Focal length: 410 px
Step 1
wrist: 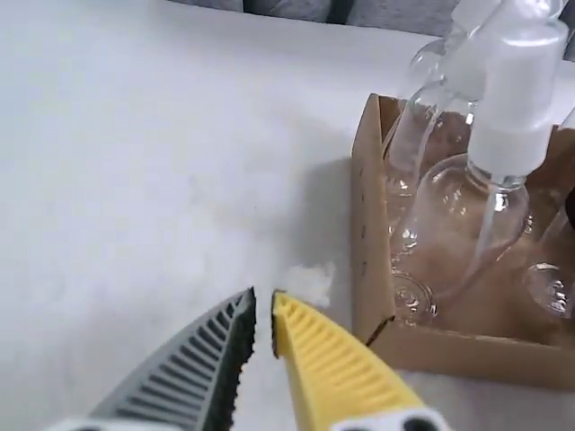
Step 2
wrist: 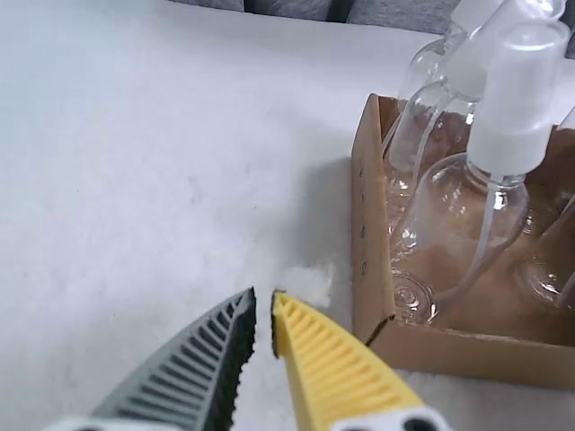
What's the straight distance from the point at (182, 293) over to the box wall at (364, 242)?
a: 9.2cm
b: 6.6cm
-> a
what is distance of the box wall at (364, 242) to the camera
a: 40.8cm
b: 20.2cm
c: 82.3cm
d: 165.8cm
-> b
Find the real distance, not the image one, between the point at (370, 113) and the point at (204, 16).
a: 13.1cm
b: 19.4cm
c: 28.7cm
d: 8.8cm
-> b
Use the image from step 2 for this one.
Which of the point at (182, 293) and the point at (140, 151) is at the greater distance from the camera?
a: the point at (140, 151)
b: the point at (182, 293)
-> a
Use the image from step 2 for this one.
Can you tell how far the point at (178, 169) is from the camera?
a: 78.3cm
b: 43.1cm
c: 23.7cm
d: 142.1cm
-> c
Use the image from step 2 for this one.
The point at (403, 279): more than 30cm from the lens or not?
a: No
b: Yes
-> a
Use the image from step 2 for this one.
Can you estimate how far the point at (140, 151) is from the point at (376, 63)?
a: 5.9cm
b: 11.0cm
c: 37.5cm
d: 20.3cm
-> d
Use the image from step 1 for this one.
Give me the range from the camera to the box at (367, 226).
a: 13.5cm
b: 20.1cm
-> b
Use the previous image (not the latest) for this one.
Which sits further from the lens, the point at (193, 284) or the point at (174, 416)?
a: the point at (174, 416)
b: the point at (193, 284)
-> b
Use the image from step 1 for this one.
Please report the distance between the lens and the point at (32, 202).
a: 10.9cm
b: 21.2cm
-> b
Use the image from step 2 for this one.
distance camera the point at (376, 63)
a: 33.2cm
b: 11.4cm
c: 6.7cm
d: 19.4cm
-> a
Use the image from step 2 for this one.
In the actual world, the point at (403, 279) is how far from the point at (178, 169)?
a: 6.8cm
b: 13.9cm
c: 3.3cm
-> b
